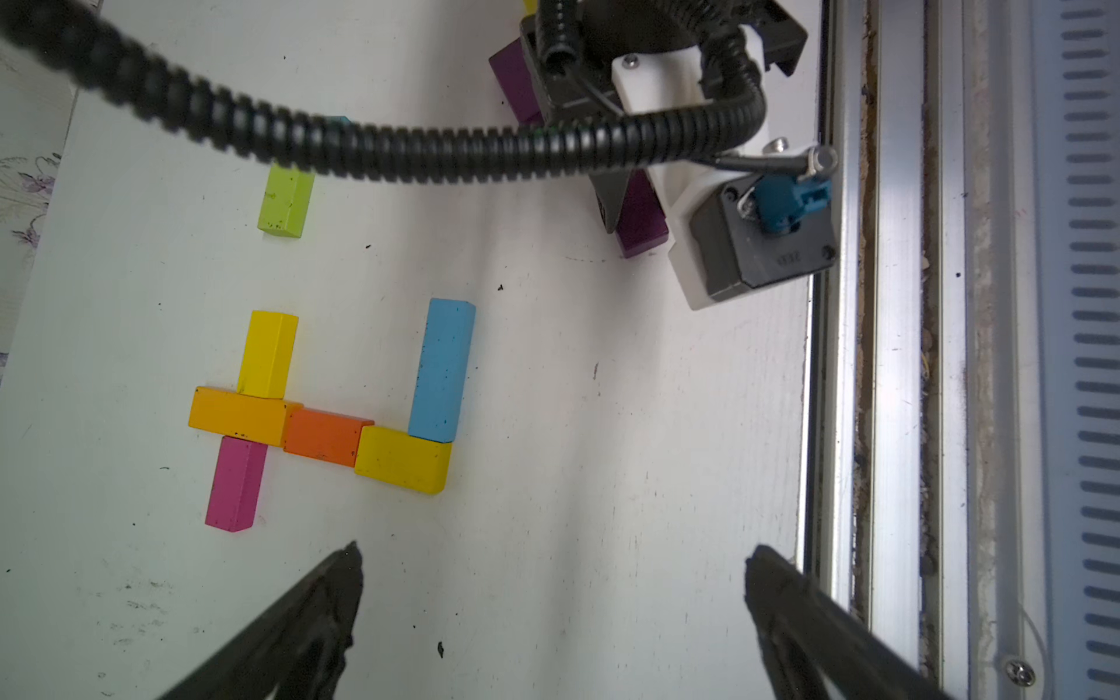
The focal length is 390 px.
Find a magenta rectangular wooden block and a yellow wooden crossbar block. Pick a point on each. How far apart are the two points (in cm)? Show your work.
Magenta rectangular wooden block: at (237, 482), depth ≈ 28.3 cm
Yellow wooden crossbar block: at (270, 354), depth ≈ 29.1 cm
Offset in the image plane ≈ 8.8 cm
Depth offset = 29.1 − 28.3 = 0.8 cm
Distance = √(offset in the image plane² + depth offset²) = √(8.8² + 0.8²) = 8.8 cm
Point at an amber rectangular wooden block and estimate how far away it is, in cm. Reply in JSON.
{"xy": [238, 414], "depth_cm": 28.9}
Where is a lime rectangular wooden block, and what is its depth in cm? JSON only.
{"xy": [285, 200], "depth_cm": 30.7}
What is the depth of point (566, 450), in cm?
24.5
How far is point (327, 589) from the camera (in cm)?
8.3
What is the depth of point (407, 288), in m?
0.287
